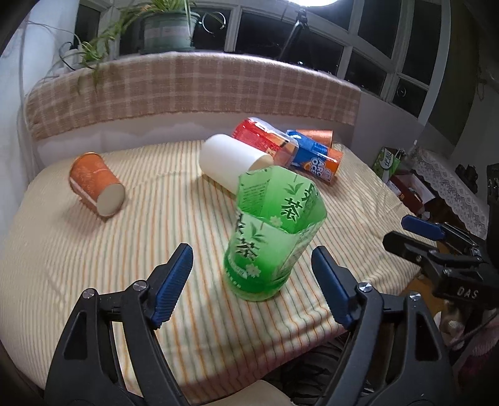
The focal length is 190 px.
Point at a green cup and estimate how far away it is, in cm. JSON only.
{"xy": [281, 210], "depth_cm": 14.4}
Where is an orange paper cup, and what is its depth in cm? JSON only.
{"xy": [92, 181], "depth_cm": 18.3}
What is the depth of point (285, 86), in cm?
39.9
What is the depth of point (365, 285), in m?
0.069
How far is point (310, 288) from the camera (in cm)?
19.4
